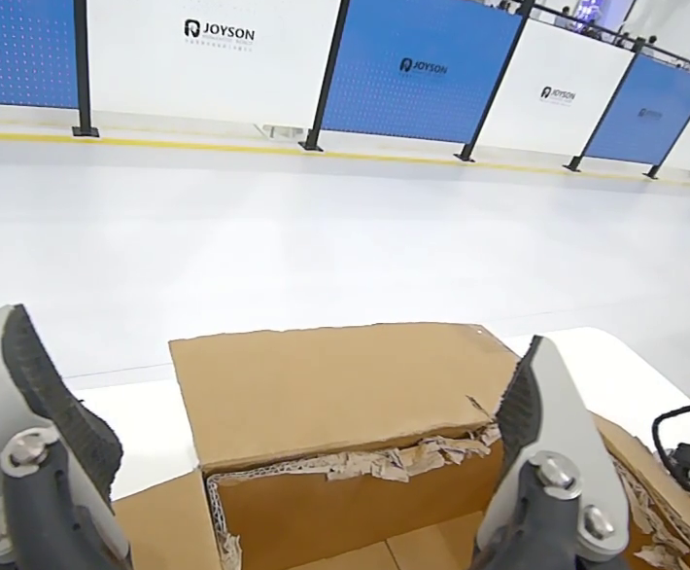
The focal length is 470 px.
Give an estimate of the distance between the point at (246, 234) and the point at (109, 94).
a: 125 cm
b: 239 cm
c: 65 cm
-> a
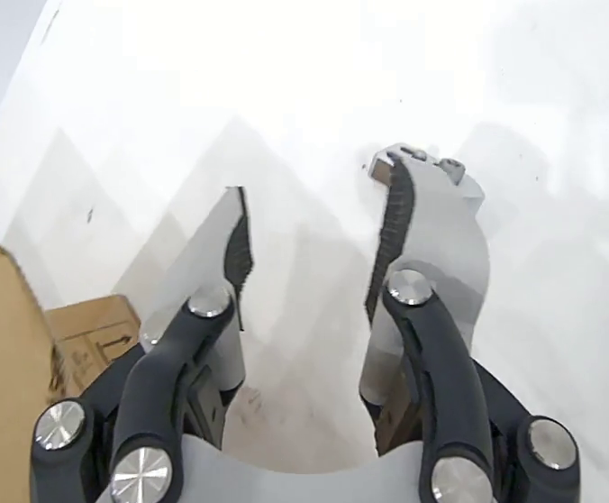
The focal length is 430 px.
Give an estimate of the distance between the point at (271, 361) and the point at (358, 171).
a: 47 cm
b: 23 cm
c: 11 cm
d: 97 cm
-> c
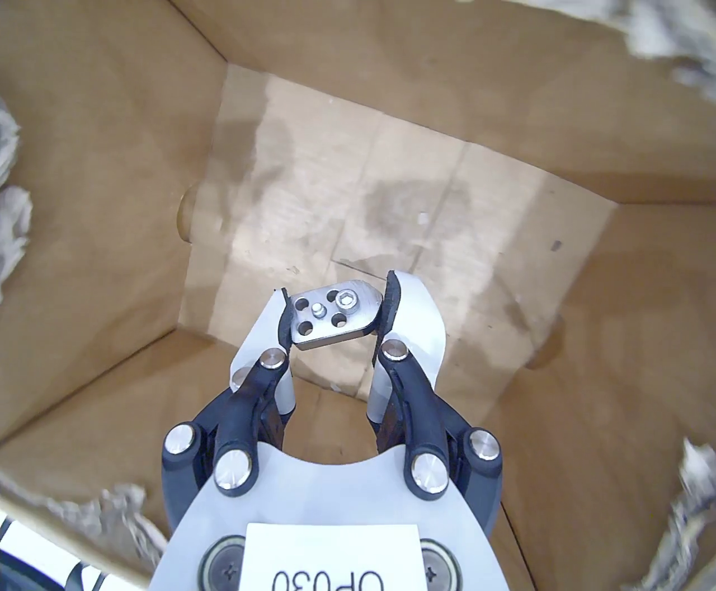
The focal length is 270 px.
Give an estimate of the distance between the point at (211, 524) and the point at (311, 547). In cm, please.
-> 3 cm
